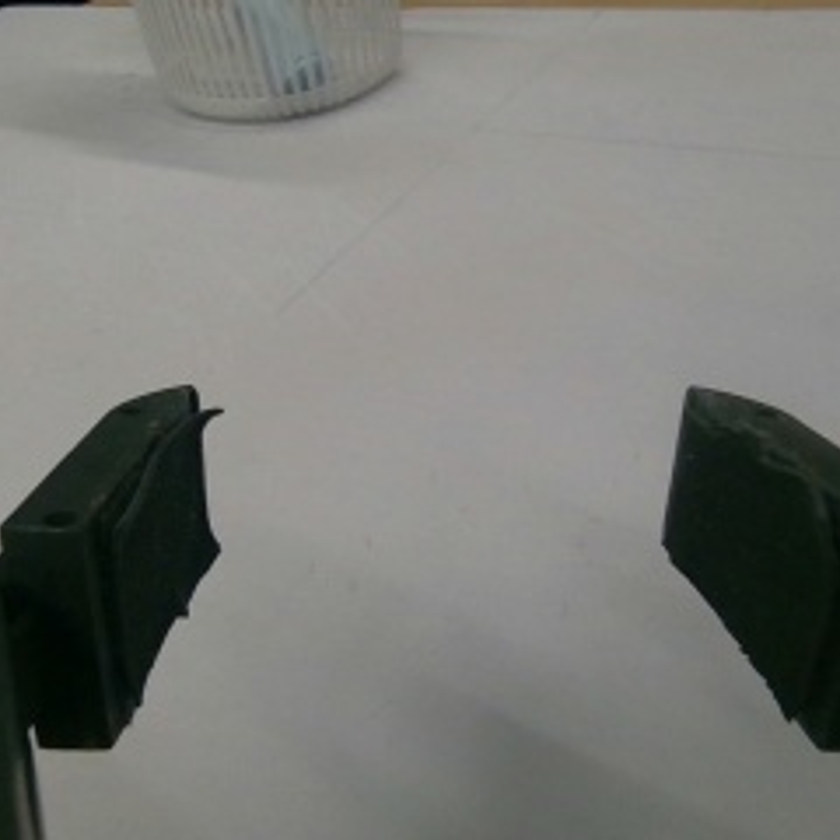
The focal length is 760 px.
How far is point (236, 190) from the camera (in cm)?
30.1
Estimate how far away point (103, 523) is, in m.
0.07
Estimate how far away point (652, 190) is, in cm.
25.6
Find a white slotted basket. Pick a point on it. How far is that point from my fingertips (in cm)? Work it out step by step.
Where the fingertips would meet: pixel (436, 478), depth ≈ 11.2 cm
White slotted basket: pixel (257, 61), depth ≈ 32.4 cm
Ahead = object depth − fingertip depth = 32.4 − 11.2 = 21.2 cm
Right of the fingertips ≈ -5.9 cm
Down from the fingertips ≈ -16.3 cm
Straight-line distance = √(ahead² + right² + down²) = √(21.2² + (-5.9)² + (-16.3)²) = 27.4 cm
